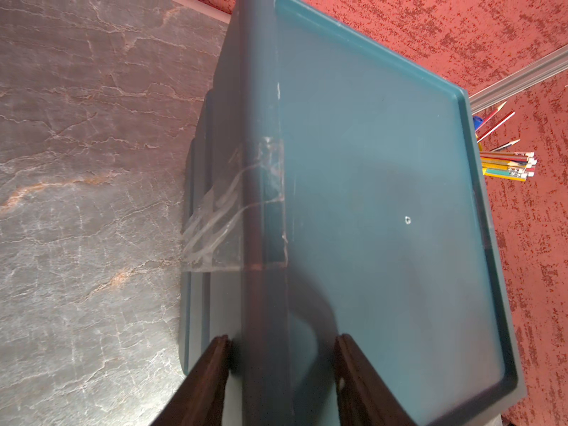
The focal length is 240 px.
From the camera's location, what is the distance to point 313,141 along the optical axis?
112 millimetres

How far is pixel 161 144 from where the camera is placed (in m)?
0.289

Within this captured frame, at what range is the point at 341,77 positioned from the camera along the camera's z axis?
129 millimetres

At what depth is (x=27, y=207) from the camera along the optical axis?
222 millimetres

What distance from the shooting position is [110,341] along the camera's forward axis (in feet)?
0.771

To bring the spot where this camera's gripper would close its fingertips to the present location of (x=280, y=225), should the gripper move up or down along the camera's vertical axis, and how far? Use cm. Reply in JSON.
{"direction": "up", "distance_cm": 4.5}

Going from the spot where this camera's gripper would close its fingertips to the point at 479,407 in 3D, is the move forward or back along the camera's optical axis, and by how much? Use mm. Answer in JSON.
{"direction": "forward", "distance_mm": 38}

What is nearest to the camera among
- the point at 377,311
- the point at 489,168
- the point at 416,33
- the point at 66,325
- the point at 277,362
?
the point at 277,362

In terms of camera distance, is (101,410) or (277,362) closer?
(277,362)

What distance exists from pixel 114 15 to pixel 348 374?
0.415 metres

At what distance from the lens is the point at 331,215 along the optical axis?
108mm

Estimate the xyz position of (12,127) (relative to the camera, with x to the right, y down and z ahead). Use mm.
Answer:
(-262, -77, 226)

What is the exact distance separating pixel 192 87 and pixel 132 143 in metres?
0.107

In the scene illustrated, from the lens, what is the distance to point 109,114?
268 millimetres

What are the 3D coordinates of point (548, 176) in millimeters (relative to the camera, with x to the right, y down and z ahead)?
(577, -76, 527)

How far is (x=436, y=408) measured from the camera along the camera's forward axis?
0.396 feet

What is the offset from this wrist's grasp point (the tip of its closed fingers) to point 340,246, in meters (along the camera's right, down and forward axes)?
(0.026, -0.036, 0.012)

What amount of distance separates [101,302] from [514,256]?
799 millimetres

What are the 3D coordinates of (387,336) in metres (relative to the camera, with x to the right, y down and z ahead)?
(0.048, 0.054, 0.112)

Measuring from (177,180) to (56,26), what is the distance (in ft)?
0.648

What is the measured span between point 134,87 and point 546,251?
32.20 inches

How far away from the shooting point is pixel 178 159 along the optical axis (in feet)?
0.967

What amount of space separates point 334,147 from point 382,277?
0.210ft

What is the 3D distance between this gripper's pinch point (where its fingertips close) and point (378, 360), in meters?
0.046

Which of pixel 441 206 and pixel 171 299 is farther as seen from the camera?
pixel 171 299

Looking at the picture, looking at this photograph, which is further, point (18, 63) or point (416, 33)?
point (416, 33)

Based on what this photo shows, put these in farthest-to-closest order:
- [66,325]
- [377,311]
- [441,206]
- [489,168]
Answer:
[489,168] → [66,325] → [441,206] → [377,311]
